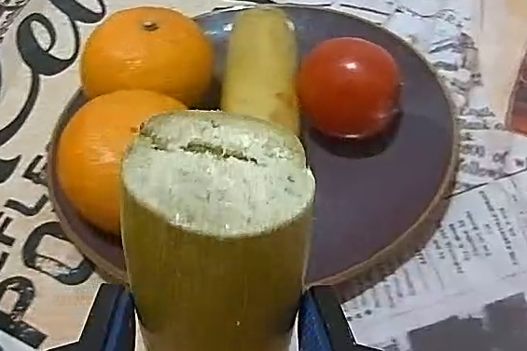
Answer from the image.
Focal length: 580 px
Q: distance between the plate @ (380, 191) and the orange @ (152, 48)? About 120 millimeters
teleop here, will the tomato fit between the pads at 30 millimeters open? No
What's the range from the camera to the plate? About 240 millimeters
